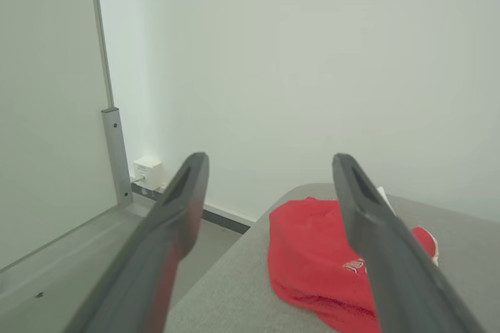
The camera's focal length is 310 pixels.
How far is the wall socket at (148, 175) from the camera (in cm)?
110.8
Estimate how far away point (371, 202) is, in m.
0.084
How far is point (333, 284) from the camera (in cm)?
28.4
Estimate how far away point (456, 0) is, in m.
0.532
